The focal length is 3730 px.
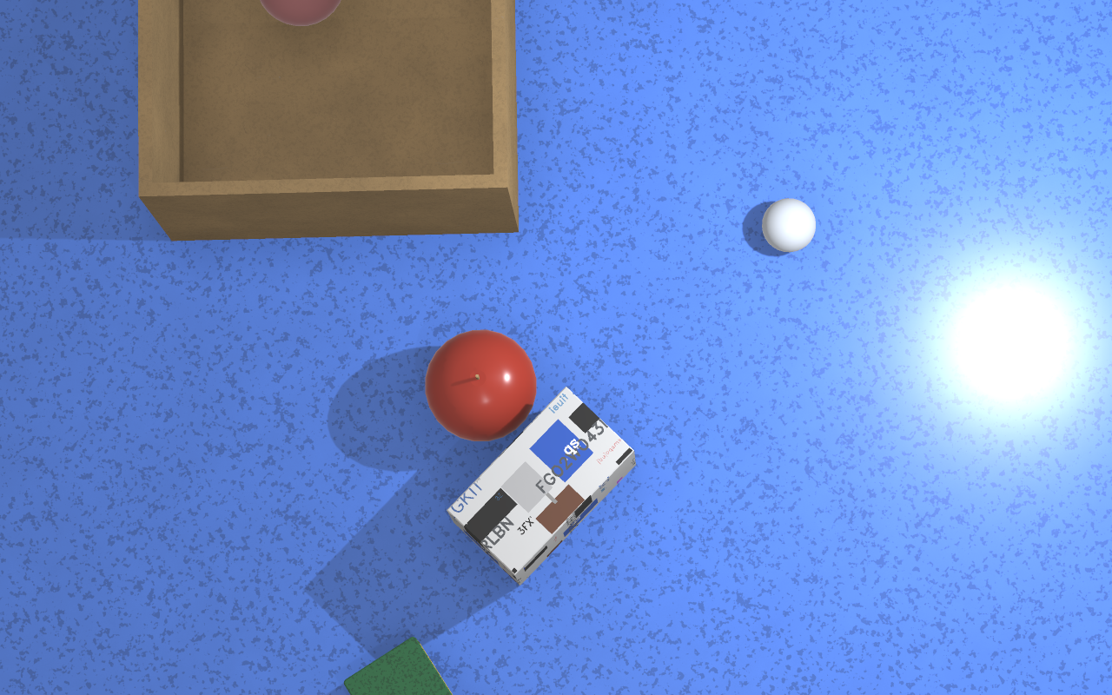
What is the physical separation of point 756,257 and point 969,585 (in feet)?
0.947

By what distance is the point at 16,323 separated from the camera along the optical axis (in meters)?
2.786

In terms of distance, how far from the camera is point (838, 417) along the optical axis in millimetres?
2753

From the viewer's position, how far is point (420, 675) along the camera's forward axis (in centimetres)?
270.5

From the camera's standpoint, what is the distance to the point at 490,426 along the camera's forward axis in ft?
8.864

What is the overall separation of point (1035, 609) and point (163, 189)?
0.703 metres

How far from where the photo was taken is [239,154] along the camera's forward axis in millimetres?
2797

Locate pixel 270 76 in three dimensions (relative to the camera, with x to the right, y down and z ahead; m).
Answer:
(-0.215, -0.204, 2.806)

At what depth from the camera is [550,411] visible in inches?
105.44

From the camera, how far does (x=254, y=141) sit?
2.798 metres

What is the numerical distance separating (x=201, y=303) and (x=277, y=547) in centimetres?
19.2

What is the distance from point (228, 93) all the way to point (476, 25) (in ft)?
0.633

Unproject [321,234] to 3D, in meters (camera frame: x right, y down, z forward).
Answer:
(-0.175, -0.084, 2.776)

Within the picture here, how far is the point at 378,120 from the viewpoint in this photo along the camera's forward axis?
2.797m
